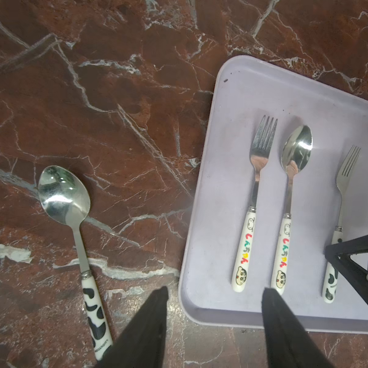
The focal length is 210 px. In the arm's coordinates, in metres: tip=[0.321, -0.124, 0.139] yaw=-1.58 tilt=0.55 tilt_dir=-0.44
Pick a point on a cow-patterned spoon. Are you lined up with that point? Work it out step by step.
Cow-patterned spoon: at (64, 193)
Where the gripper would land: (185, 240)
Gap right in the image ≈ -0.103 m
Gap up in the image ≈ 0.044 m
Image right, in the arm's axes = (cos(yaw), sin(yaw)) = (cos(-1.58), sin(-1.58)) = (-0.009, -1.000)
Image up, in the arm's axes = (-sin(yaw), cos(yaw)) = (1.000, -0.009)
Move = gap right × image right + gap up × image up = -0.103 × (-0.009, -1.000) + 0.044 × (1.000, -0.009) = (0.045, 0.103) m
Goal = tip + move = (0.321, -0.124) + (0.045, 0.103) = (0.366, -0.021) m
Length of the move = √(0.045² + 0.103²) = 0.112 m
Lined up (within 0.02 m)? 0.112 ≥ 0.02, so no
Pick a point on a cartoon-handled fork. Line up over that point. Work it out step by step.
Cartoon-handled fork: at (260, 160)
Where the gripper would land: (185, 240)
Gap right in the image ≈ 0.085 m
Gap up in the image ≈ 0.079 m
Image right, in the arm's axes = (cos(yaw), sin(yaw)) = (cos(-1.58), sin(-1.58)) = (-0.009, -1.000)
Image up, in the arm's axes = (-sin(yaw), cos(yaw)) = (1.000, -0.009)
Move = gap right × image right + gap up × image up = 0.085 × (-0.009, -1.000) + 0.079 × (1.000, -0.009) = (0.078, -0.086) m
Goal = tip + move = (0.321, -0.124) + (0.078, -0.086) = (0.399, -0.210) m
Length of the move = √(0.078² + (-0.086)²) = 0.116 m
Lined up to begin with (within 0.02 m)? 0.116 ≥ 0.02, so no
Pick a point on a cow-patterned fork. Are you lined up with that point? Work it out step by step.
Cow-patterned fork: at (347, 166)
Where the gripper would land: (185, 240)
Gap right in the image ≈ 0.206 m
Gap up in the image ≈ 0.075 m
Image right, in the arm's axes = (cos(yaw), sin(yaw)) = (cos(-1.58), sin(-1.58)) = (-0.009, -1.000)
Image up, in the arm's axes = (-sin(yaw), cos(yaw)) = (1.000, -0.009)
Move = gap right × image right + gap up × image up = 0.206 × (-0.009, -1.000) + 0.075 × (1.000, -0.009) = (0.073, -0.207) m
Goal = tip + move = (0.321, -0.124) + (0.073, -0.207) = (0.394, -0.331) m
Length of the move = √(0.073² + (-0.207)²) = 0.219 m
Lined up (within 0.02 m)? 0.219 ≥ 0.02, so no
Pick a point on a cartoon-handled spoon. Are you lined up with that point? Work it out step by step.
Cartoon-handled spoon: at (297, 149)
Where the gripper would land: (185, 240)
Gap right in the image ≈ 0.122 m
Gap up in the image ≈ 0.089 m
Image right, in the arm's axes = (cos(yaw), sin(yaw)) = (cos(-1.58), sin(-1.58)) = (-0.009, -1.000)
Image up, in the arm's axes = (-sin(yaw), cos(yaw)) = (1.000, -0.009)
Move = gap right × image right + gap up × image up = 0.122 × (-0.009, -1.000) + 0.089 × (1.000, -0.009) = (0.088, -0.123) m
Goal = tip + move = (0.321, -0.124) + (0.088, -0.123) = (0.409, -0.247) m
Length of the move = √(0.088² + (-0.123)²) = 0.151 m
Lined up (within 0.02 m)? 0.151 ≥ 0.02, so no
